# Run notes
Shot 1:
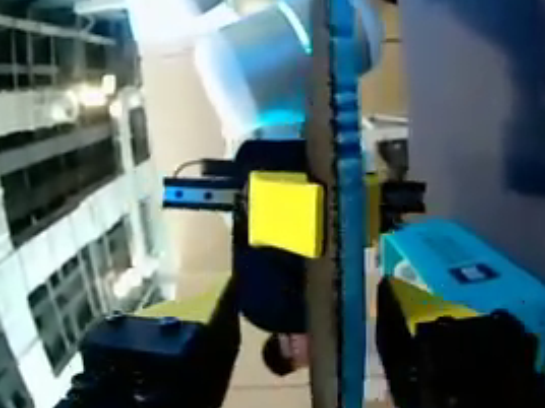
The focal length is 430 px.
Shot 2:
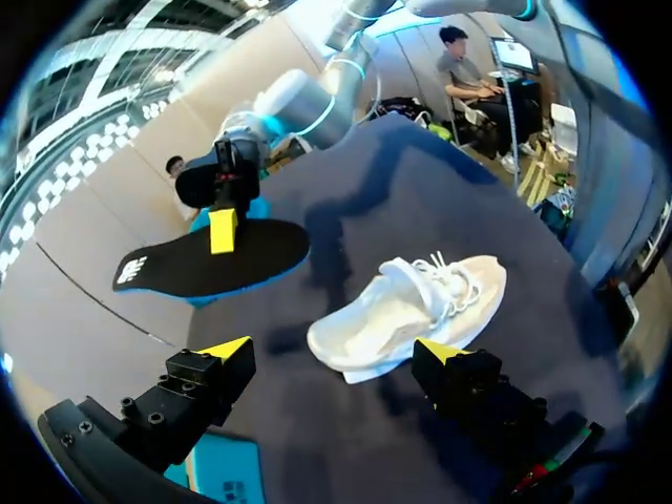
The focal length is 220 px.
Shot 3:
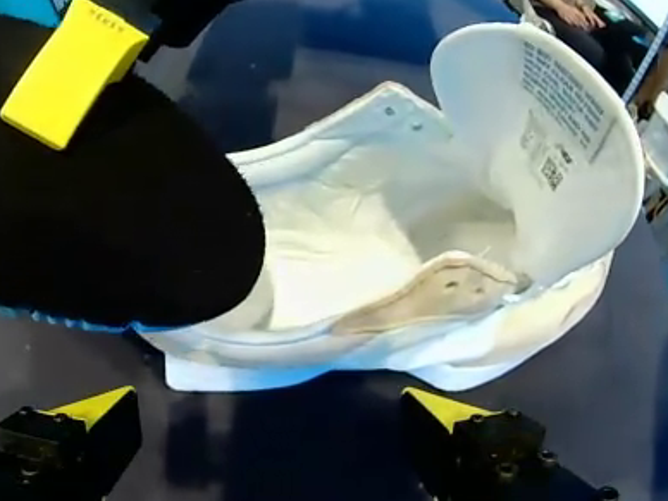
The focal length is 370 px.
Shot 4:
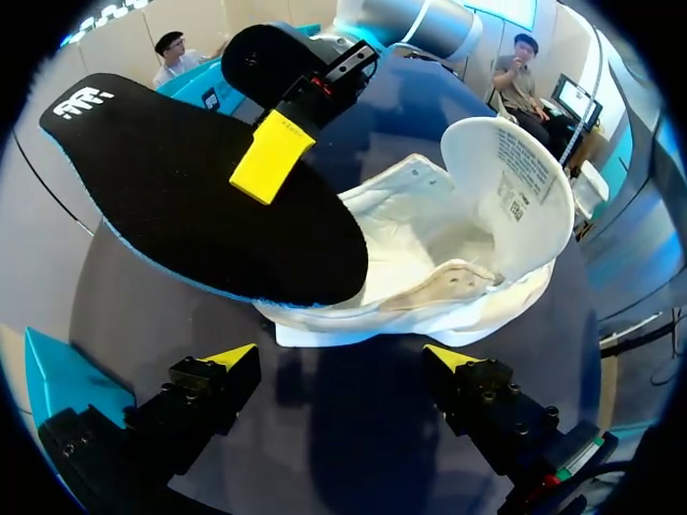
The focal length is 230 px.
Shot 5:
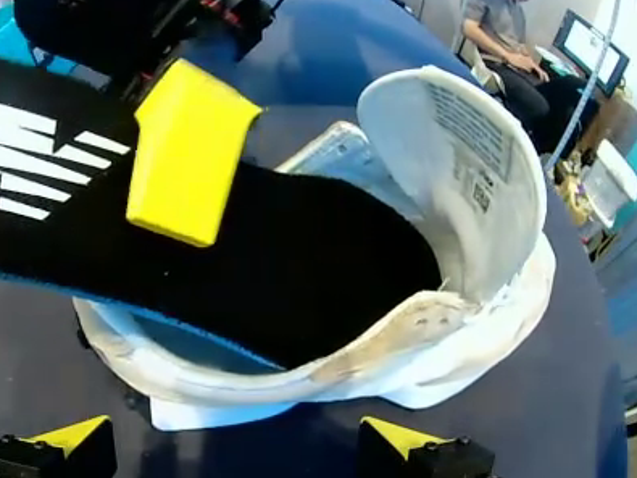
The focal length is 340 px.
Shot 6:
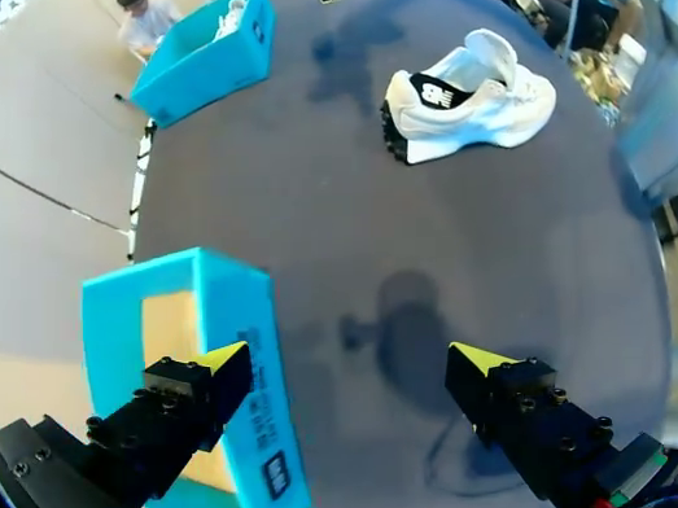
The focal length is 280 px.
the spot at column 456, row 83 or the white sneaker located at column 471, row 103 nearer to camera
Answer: the white sneaker located at column 471, row 103
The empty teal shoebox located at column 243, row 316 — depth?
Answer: about 0.28 m
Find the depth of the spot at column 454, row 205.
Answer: about 0.33 m
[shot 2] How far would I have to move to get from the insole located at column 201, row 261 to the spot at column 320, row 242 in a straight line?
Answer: about 0.38 m
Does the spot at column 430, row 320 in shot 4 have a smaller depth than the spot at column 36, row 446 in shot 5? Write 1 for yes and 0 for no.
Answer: 0
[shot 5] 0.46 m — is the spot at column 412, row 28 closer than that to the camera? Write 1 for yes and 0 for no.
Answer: 0
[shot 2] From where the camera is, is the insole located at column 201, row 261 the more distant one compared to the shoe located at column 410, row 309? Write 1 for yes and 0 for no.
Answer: 0
